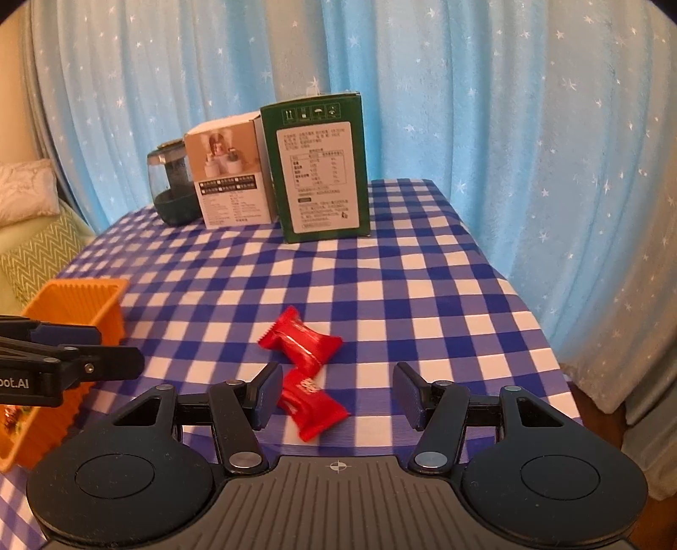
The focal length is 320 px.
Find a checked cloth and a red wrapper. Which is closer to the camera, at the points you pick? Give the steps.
Checked cloth: pixel (414, 292), depth ≈ 34.2 cm
Red wrapper: pixel (309, 348), depth ≈ 27.4 cm
Compare the depths: 27.4 < 34.2
Answer: red wrapper
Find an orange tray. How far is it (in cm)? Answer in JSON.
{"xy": [64, 300], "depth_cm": 34.1}
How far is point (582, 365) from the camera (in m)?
0.89
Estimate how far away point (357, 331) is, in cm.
31.0
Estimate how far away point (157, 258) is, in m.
0.48
